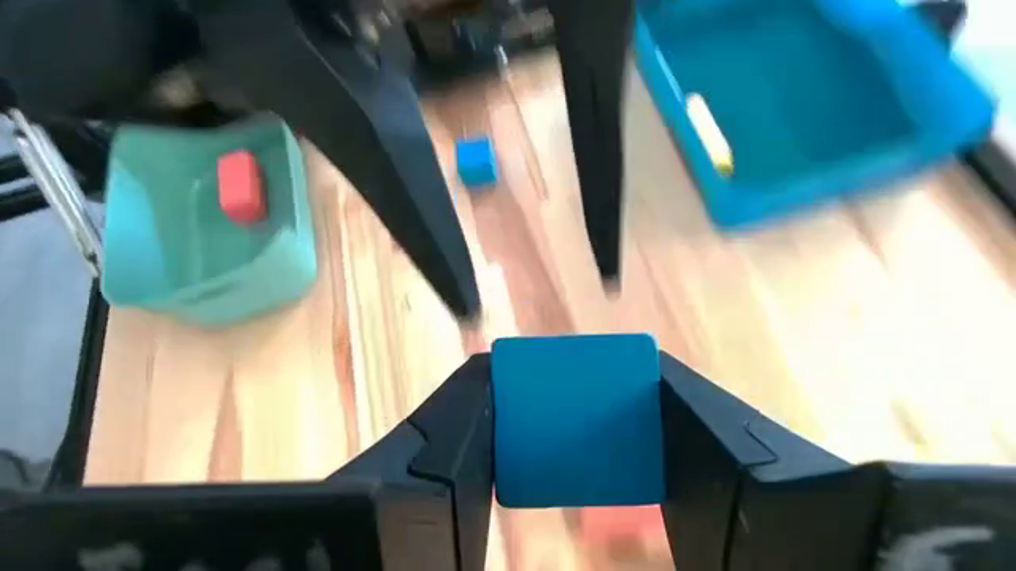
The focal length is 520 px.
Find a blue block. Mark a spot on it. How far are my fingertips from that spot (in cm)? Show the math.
Where the fingertips would meet: pixel (567, 373), depth ≈ 10.9 cm
Blue block: pixel (577, 383), depth ≈ 9.3 cm
Ahead = object depth - fingertip depth = 9.3 - 10.9 = -1.6 cm
Right of the fingertips ≈ 0.0 cm
Down from the fingertips ≈ -0.1 cm
Straight-line distance = √(ahead² + right² + down²) = √((-1.6)² + 0.0² + (-0.1)²) = 1.6 cm
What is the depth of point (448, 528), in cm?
6.6
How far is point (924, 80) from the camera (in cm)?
38.1
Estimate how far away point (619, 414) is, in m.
0.091
